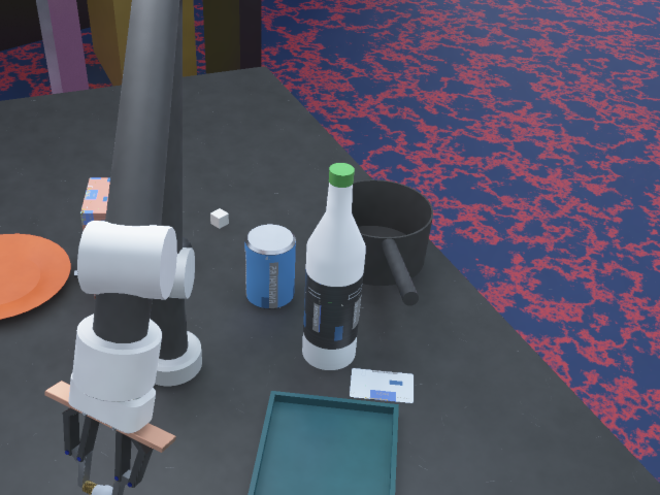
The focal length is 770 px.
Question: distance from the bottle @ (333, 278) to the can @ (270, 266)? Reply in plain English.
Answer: The estimated distance from the can @ (270, 266) to the bottle @ (333, 278) is 167 mm.

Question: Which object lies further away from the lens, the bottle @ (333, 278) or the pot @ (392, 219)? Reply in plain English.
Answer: As for the bottle @ (333, 278) and the pot @ (392, 219), the farther away is the pot.

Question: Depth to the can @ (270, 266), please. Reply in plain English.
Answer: The distance between the camera and the can @ (270, 266) comes out to 1116 mm.

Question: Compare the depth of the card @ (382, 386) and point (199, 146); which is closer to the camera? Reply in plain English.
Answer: Comparing the card @ (382, 386) and point (199, 146), the smaller distance from the camera belongs to the card @ (382, 386).

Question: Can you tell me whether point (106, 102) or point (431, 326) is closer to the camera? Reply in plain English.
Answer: Between point (431, 326) and point (106, 102), the nearer to the camera turns out to be point (431, 326).

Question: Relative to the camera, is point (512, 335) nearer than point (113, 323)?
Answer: nope

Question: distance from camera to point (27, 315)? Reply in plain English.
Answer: The distance from the camera to point (27, 315) is 1132 mm.

